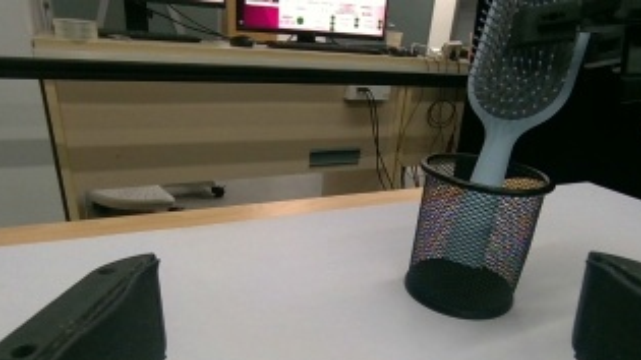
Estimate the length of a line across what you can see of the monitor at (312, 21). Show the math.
Physical size ~ 59.3 cm
Edges: (237, 21), (385, 21)
Size in the image = 385 - 237 = 148 px
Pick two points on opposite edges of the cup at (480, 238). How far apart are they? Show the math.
Physical size ~ 7.5 cm
Edges: (419, 226), (528, 249)
Size in the image = sqrt((528 - 419)**2 + (249 - 226)**2) = 111 px
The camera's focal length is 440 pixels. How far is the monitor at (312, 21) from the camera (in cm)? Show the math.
Depth = focal length * physical size / size in the image = 440 * 59.3 / 148 = 176.3 cm
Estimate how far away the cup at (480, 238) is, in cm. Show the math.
Depth = focal length * physical size / size in the image = 440 * 7.5 / 111 = 29.7 cm
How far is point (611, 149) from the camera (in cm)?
100.3
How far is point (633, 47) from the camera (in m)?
0.286
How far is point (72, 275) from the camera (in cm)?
32.7
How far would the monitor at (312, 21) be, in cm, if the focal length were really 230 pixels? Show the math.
Depth = focal length * physical size / size in the image = 230 * 59.3 / 148 = 92.2 cm
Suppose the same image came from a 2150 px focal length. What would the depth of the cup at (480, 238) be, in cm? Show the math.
Depth = focal length * physical size / size in the image = 2150 * 7.5 / 111 = 145.3 cm
